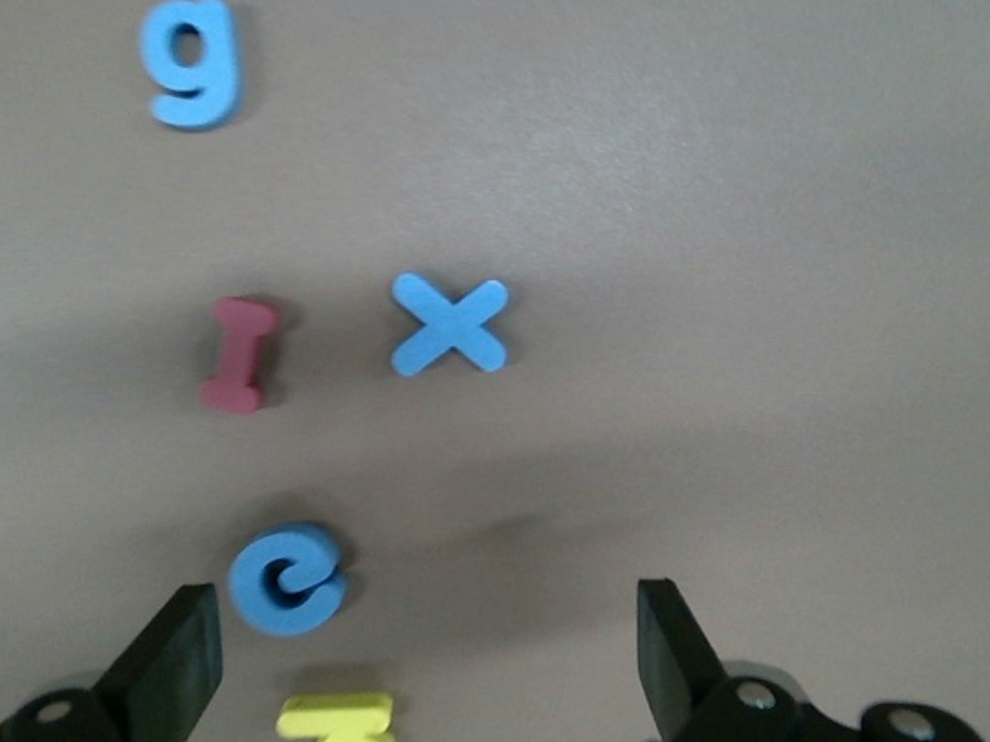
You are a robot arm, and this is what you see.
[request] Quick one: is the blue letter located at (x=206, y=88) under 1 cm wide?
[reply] no
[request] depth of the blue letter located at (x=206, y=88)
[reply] ~19.0 cm
